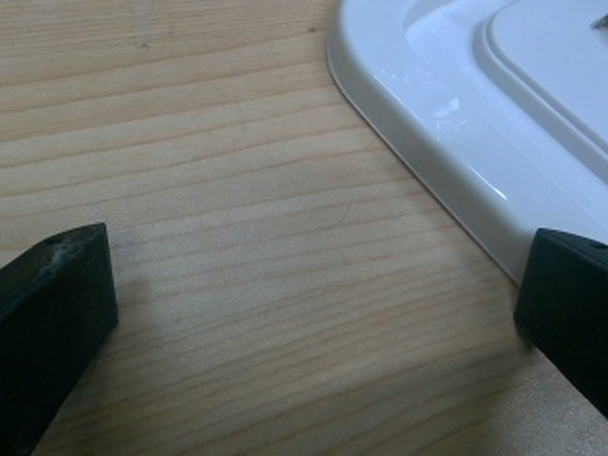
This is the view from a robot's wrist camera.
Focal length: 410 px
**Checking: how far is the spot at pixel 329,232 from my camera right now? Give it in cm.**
10.7 centimeters.

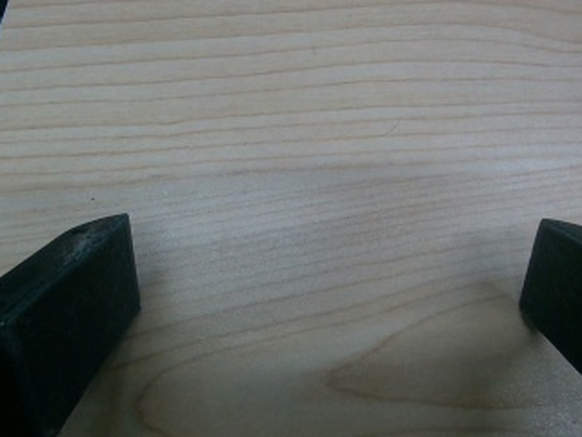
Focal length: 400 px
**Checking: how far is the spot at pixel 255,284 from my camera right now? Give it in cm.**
9.9 centimeters.

